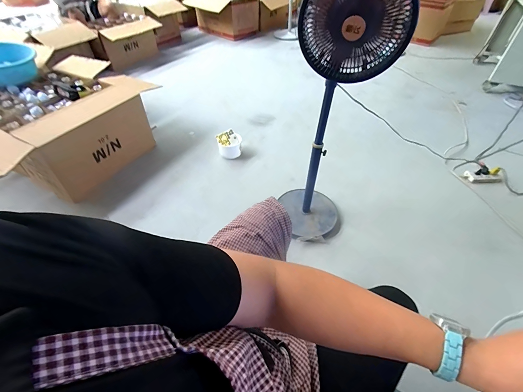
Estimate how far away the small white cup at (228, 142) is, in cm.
178.1
